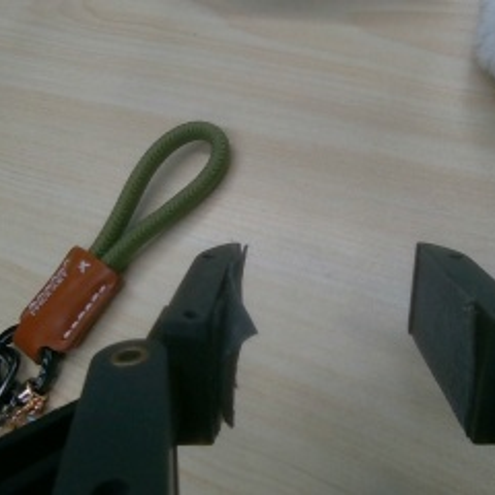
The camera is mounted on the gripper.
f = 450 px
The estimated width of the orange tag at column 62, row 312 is 0.8 inches.
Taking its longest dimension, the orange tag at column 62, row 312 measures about 1.5 inches.
